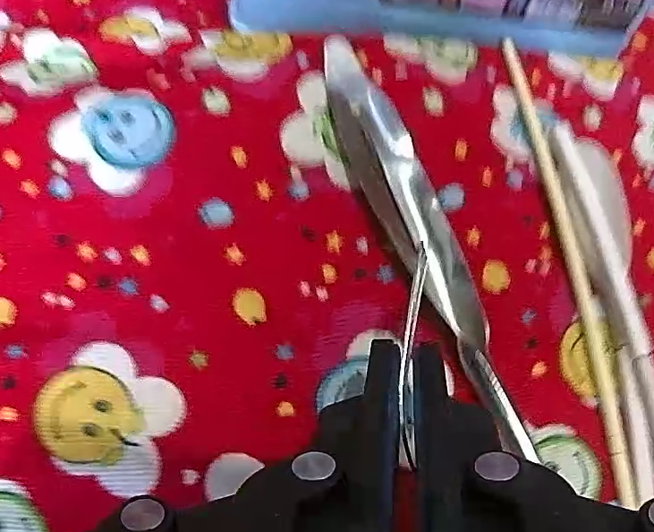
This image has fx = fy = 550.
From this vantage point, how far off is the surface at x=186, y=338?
0.145 m
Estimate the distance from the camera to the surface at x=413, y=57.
0.192 m
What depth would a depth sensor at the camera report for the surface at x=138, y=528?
0.068 m
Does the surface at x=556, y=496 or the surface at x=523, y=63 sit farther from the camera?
the surface at x=523, y=63
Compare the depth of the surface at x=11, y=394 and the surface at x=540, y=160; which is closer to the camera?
the surface at x=11, y=394
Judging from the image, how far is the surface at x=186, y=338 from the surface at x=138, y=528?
0.079 m
